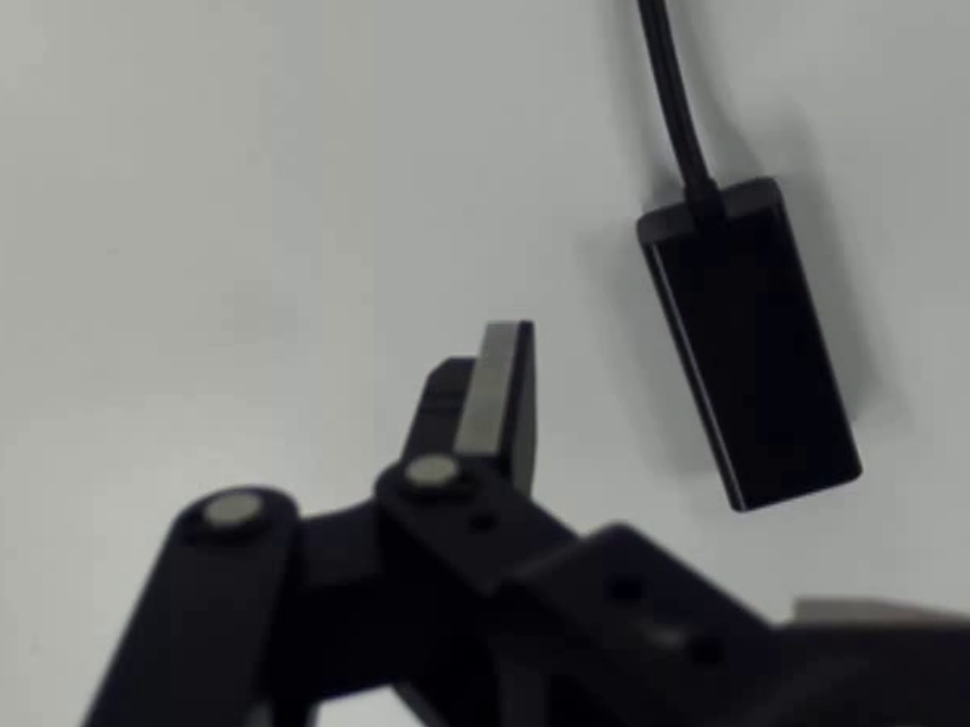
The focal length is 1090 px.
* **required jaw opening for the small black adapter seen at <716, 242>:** 2.6 centimetres
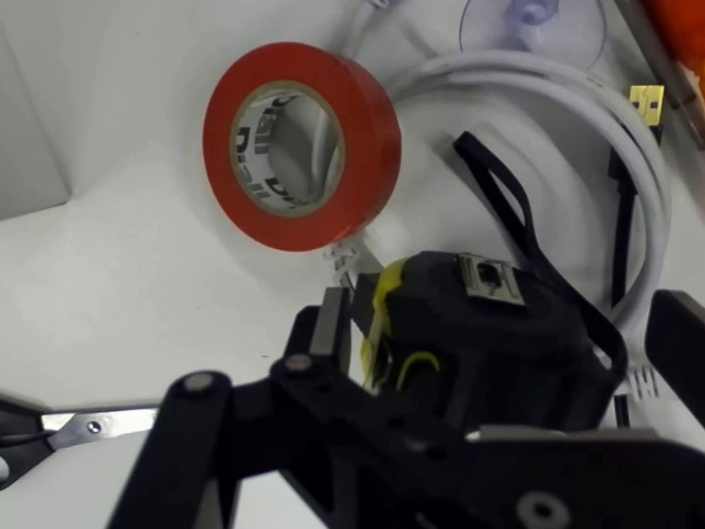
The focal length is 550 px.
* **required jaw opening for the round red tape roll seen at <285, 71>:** 6.7 centimetres
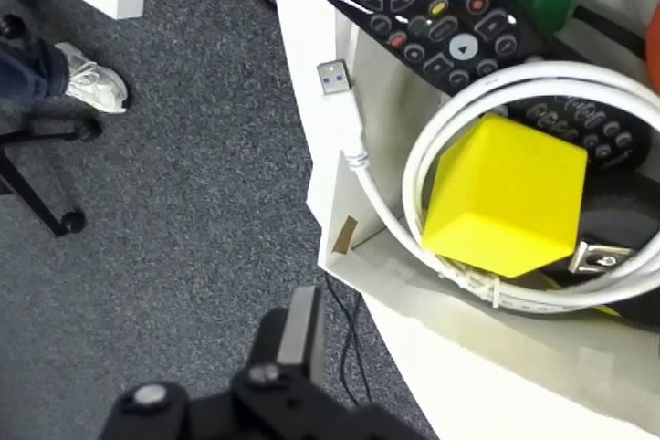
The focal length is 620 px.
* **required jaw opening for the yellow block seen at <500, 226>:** 6.3 centimetres
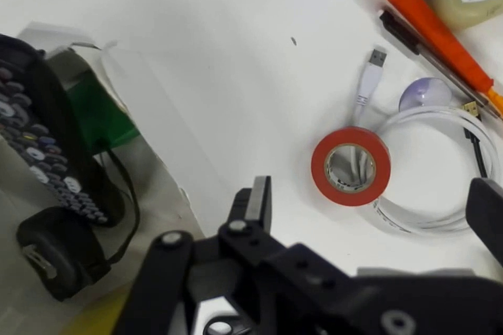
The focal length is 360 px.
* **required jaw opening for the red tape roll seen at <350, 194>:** 6.5 centimetres
